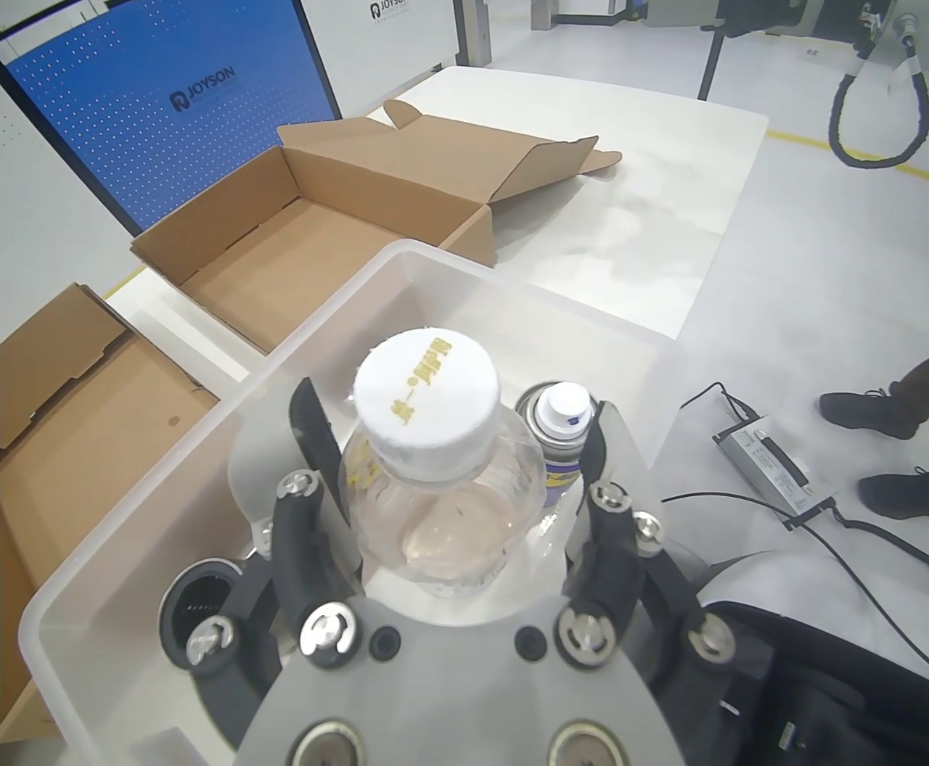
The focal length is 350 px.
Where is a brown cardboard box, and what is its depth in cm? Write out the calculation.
Pixel: (263, 246)
Opposite edges: (168, 279), (538, 138)
Size in pixels = √((538 − 168)² + (279 − 138)²) = 396 px
True size ≈ 51.4 cm
Distance from the camera = focal length × true size ÷ size in pixels = 350 × 51.4 ÷ 396 = 45.4 cm
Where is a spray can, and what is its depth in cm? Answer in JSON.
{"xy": [556, 410], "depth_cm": 14.1}
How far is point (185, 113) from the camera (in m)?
1.688
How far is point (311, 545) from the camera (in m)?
0.078
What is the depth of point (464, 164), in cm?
38.8
